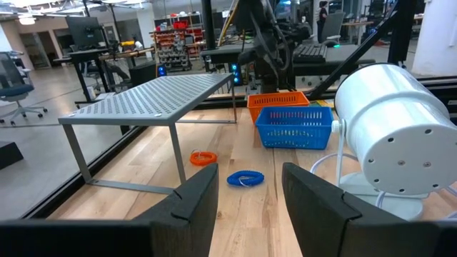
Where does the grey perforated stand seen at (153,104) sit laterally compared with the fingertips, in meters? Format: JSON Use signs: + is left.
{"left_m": 0.144}
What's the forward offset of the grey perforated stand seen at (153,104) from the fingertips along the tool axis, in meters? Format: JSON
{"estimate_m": 0.292}
